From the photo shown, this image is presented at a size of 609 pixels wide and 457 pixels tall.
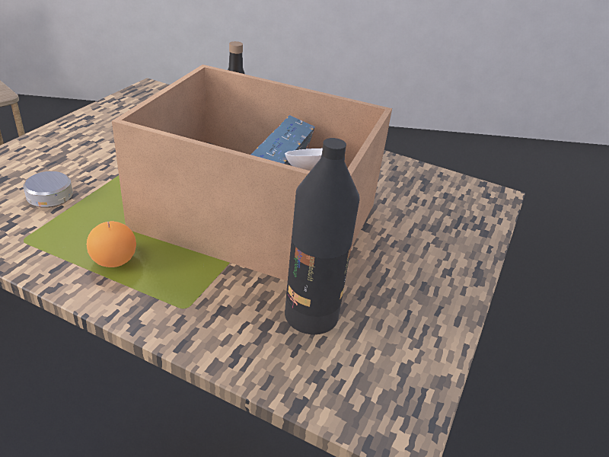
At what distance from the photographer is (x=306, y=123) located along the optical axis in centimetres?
106.9

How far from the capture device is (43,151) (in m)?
1.22

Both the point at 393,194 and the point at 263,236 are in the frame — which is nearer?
the point at 263,236

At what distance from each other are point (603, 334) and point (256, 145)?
5.962ft

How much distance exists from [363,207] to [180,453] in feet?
3.57

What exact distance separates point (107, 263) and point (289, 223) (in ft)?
1.01

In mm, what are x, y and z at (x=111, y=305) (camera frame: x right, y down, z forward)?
(-305, 122, 866)

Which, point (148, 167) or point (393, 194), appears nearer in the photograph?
point (148, 167)

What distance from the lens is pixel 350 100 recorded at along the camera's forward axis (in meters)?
1.04

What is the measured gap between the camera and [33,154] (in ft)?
3.94

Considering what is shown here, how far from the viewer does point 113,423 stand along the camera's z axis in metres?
1.74

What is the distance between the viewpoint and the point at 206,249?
975mm

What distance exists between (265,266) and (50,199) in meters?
0.44

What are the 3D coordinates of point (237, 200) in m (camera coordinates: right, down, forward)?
(-0.108, -0.045, 0.888)

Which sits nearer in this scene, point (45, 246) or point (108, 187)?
point (45, 246)

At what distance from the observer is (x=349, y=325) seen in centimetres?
87.7

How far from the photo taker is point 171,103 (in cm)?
103.1
